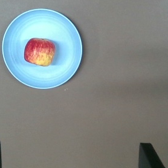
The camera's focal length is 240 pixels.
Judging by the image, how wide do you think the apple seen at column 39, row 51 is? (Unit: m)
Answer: 0.067 m.
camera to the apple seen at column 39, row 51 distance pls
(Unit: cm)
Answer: 52.9 cm.
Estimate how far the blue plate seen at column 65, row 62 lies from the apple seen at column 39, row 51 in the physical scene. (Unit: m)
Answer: 0.091 m.
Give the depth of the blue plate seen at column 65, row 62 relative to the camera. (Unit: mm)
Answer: 599 mm.
